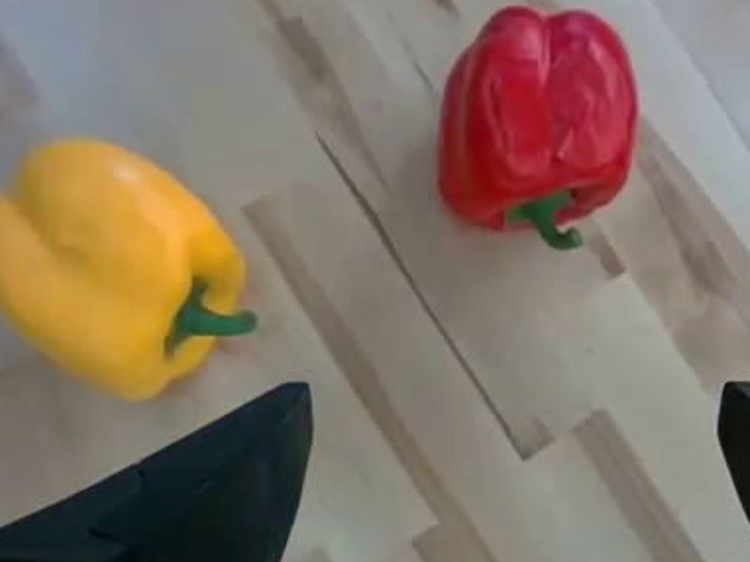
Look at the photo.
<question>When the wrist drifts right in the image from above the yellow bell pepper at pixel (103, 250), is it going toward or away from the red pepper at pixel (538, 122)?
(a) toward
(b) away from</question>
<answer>a</answer>
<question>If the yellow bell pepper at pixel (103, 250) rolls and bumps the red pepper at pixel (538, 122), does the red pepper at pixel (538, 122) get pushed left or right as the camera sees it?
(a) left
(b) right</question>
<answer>b</answer>
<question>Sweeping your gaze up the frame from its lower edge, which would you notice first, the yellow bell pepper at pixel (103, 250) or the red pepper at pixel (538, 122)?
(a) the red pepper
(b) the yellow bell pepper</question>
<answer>b</answer>
